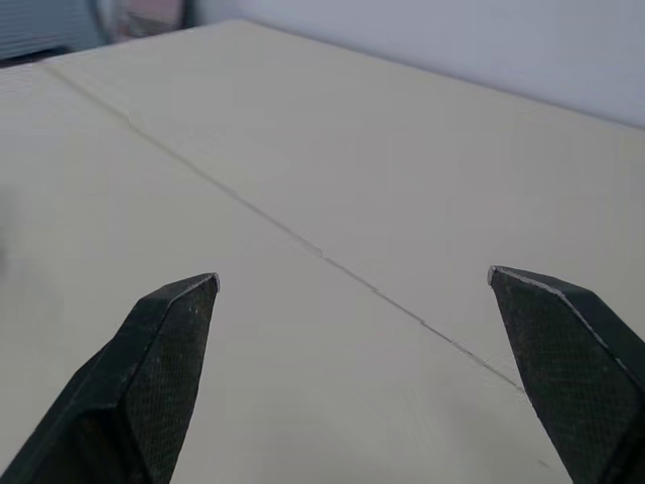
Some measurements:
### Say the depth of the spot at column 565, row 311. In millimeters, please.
71 mm.

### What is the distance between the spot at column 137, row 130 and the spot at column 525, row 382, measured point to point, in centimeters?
44 cm.

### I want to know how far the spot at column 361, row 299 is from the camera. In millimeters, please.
251 mm.

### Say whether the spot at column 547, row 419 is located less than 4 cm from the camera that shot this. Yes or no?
No.

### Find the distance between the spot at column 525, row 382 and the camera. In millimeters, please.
85 mm.

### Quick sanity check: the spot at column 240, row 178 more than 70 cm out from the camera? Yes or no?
No.

